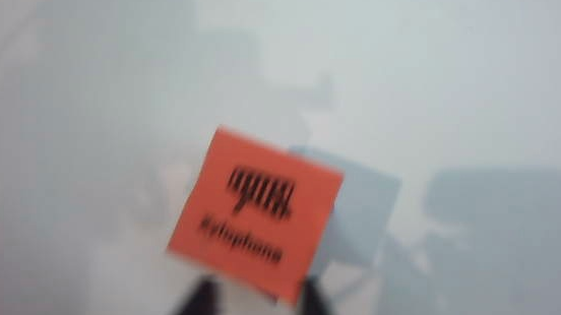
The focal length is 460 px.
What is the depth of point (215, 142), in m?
0.169
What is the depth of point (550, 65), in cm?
25.9
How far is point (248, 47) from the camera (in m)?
0.277
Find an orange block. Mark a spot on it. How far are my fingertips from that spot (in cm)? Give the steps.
Where the fingertips would meet: at (259, 294), depth ≈ 9.6 cm
Orange block: at (259, 204), depth ≈ 16.5 cm
Ahead = object depth − fingertip depth = 16.5 − 9.6 = 6.9 cm
Right of the fingertips ≈ -0.6 cm
Down from the fingertips ≈ -0.5 cm
Straight-line distance = √(ahead² + right² + down²) = √(6.9² + (-0.6)² + (-0.5)²) = 6.9 cm
